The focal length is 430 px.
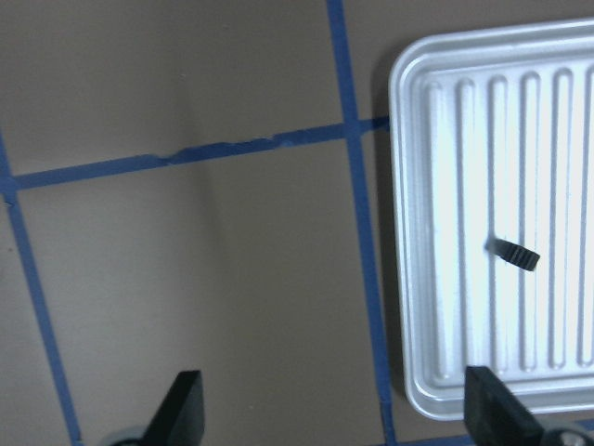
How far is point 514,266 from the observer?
0.298 meters

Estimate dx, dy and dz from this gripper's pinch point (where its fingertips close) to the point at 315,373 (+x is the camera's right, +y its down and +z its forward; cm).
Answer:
(0.0, 5.4, 16.0)

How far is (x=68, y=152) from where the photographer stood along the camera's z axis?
29.4 cm

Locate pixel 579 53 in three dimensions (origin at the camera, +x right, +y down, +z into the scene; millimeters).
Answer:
(178, -107, 271)

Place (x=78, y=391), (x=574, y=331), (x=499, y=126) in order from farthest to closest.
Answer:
(x=78, y=391)
(x=574, y=331)
(x=499, y=126)

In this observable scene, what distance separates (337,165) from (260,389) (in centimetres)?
17.6

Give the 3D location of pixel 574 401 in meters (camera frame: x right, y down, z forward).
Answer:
(0.202, 0.131, 0.314)

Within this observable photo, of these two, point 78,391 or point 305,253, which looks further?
point 78,391

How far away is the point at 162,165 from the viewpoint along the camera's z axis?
29.4 centimetres

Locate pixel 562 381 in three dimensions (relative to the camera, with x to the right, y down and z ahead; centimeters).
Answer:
(19.3, 11.6, 31.4)

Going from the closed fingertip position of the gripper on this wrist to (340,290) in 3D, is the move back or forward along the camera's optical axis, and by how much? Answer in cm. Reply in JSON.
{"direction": "forward", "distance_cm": 14.7}

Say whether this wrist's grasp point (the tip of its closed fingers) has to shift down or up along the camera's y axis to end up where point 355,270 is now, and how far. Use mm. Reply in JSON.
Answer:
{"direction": "up", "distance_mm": 24}

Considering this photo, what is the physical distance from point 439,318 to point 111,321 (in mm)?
238

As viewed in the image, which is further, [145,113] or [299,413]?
[299,413]

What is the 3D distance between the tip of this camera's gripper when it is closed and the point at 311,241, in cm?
14.8

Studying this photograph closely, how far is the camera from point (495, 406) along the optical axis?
0.122 meters

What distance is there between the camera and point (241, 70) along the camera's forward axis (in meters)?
0.280

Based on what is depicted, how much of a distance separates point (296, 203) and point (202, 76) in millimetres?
103

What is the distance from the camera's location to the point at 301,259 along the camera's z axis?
304 millimetres

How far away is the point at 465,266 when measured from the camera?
0.300 m

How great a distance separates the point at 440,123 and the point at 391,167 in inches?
1.66

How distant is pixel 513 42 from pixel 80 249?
1.054 feet

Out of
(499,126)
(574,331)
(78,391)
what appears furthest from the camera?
(78,391)

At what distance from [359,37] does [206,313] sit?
216mm

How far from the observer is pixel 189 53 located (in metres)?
0.279

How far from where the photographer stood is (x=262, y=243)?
11.91 inches
